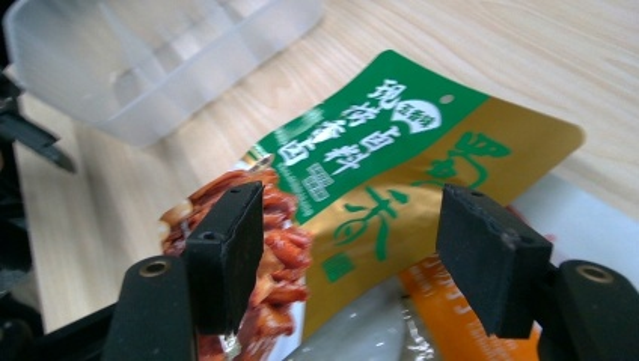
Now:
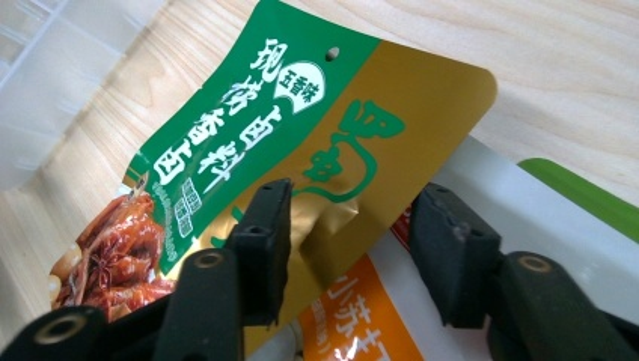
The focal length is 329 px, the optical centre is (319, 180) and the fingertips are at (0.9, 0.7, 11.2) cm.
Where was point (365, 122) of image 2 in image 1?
[477, 146]
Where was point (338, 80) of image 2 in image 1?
[452, 116]
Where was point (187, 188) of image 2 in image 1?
[316, 170]
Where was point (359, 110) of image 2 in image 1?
[472, 138]
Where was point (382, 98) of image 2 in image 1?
[491, 133]
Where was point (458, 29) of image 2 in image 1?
[538, 102]
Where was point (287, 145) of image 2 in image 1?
[407, 152]
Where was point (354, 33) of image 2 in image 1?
[467, 88]
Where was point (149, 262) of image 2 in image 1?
[283, 215]
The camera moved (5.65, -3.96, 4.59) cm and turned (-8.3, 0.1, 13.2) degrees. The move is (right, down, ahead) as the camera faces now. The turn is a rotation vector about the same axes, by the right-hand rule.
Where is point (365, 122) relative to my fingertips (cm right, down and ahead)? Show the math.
Same point in image 1: (477, 146)
Lens distortion: small
With the camera's turn undone = (477, 146) rotated by (8.3, -0.1, -13.2) degrees = (464, 60)
Shift in x = 464 - 365 = 99 px
Pixels from centre = 464 - 319 = 145 px
Depth = (focal length · move right - pixels from centre · move ahead) / shift = (329 · 5.65 - 145 · 4.59) / 99 = (1858.85 - 665.55) / 99 = 1193.3 / 99 = 12.1 cm
Right of the camera = (x - centre x) · depth / focal length = (365 - 319) · 12.1 / 329 = 1.7 cm
Down from the camera = (y - centre y) · depth / focal length = (122 - 180) · 12.1 / 329 = -2.1 cm
From the fingertips = (right, down, depth) - fingertips = (1.7, -2.1, 12.1) - (0.9, 0.7, 11.2) = (0.8, -2.8, 0.9) cm
Between the fingers? no
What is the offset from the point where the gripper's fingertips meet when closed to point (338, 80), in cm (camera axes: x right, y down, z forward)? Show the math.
Same point in image 1: (452, 116)
Lens distortion: small
With the camera's turn undone = (452, 116) rotated by (8.3, -0.1, -13.2) degrees = (433, 35)
Shift in x = 433 - 338 = 95 px
Pixels from centre = 433 - 319 = 114 px
Depth = (focal length · move right - pixels from centre · move ahead) / shift = (329 · 5.65 - 114 · 4.59) / 95 = (1858.85 - 523.26) / 95 = 1335.59 / 95 = 14.1 cm
Right of the camera = (x - centre x) · depth / focal length = (338 - 319) · 14.1 / 329 = 0.8 cm
Down from the camera = (y - centre y) · depth / focal length = (80 - 180) · 14.1 / 329 = -4.3 cm
From the fingertips = (right, down, depth) - fingertips = (0.8, -4.3, 14.1) - (0.9, 0.7, 11.2) = (-0.1, -5.0, 2.9) cm
Between the fingers? no
